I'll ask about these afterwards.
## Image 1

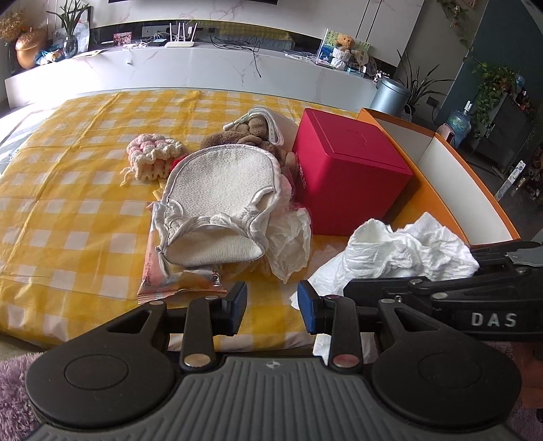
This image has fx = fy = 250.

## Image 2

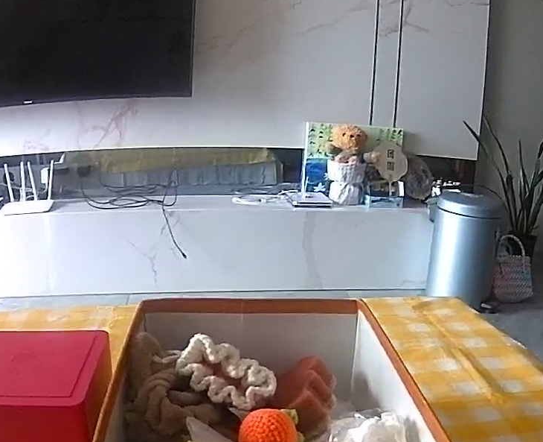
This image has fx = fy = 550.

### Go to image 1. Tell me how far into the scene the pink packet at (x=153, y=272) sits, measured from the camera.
21 cm

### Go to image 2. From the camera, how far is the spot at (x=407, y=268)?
204 cm

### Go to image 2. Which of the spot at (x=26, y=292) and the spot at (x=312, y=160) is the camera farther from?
the spot at (x=312, y=160)

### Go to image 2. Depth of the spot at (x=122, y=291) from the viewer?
190 cm

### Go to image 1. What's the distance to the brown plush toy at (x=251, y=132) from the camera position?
32 cm

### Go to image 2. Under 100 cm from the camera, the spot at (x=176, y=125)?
no

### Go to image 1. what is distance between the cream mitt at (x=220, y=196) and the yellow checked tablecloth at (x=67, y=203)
22 cm

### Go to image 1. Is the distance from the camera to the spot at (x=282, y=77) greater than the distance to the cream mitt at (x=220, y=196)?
yes

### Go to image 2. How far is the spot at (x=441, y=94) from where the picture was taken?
215 cm

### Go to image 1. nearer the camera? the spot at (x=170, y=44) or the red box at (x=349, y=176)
the red box at (x=349, y=176)

